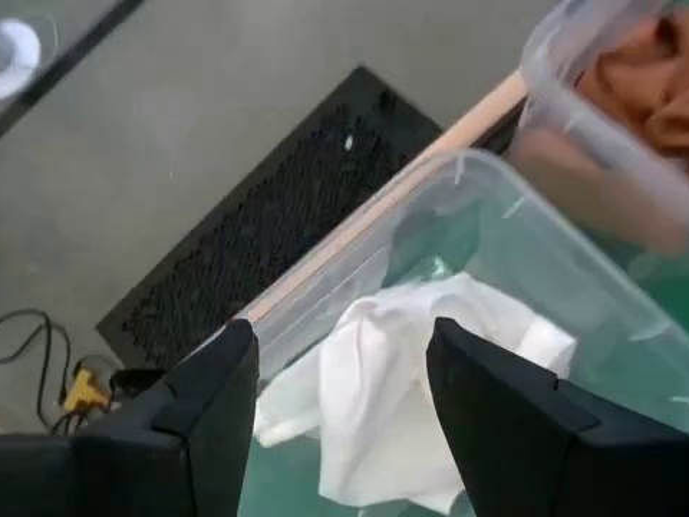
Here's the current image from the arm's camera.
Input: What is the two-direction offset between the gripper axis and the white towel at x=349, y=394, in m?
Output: right: 0.020 meters, down: 0.113 meters
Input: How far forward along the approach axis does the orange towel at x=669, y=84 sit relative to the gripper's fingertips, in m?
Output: 0.238 meters
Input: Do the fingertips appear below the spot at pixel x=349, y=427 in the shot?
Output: no
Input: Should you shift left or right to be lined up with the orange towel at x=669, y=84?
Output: right
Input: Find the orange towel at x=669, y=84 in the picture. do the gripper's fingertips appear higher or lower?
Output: lower
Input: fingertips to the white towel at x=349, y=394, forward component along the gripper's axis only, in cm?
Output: 13.7 centimeters
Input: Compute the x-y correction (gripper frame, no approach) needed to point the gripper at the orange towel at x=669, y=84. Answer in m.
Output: right: 0.240 meters, up: 0.063 meters
